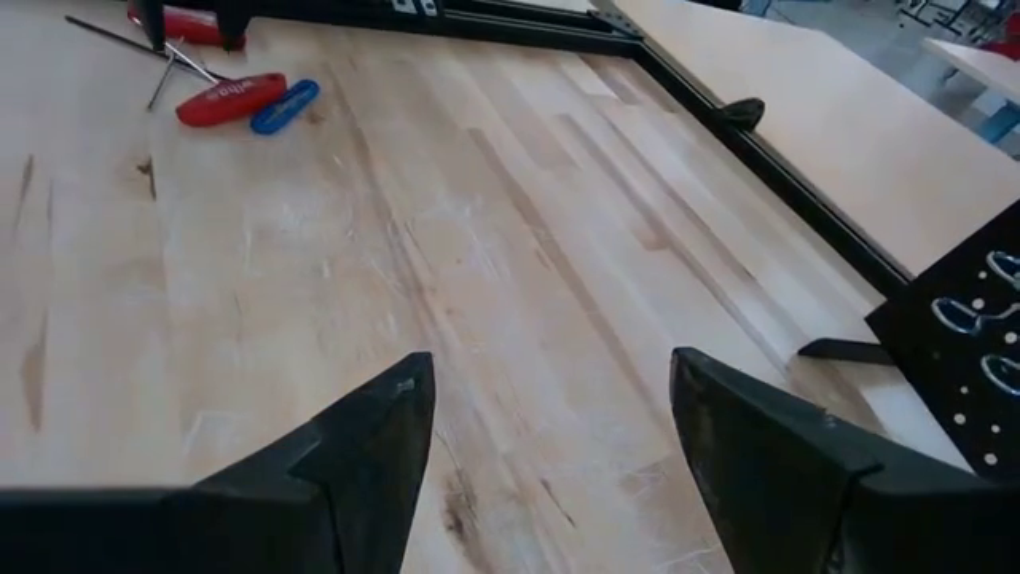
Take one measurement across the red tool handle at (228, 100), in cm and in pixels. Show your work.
Real size ≈ 7.2 cm
Endpoints: (177, 114), (286, 85)
Size in pixels = √((286 - 177)² + (114 - 85)²) = 113 px
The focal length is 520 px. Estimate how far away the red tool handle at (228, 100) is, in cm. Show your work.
Distance from the camera = focal length · real size / size in pixels = 520 · 7.2 / 113 = 33.1 cm
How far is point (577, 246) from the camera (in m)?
0.371
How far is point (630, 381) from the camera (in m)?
0.301
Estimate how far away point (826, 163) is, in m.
0.643
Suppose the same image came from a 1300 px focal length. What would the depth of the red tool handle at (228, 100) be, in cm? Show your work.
Distance from the camera = focal length · real size / size in pixels = 1300 · 7.2 / 113 = 82.8 cm
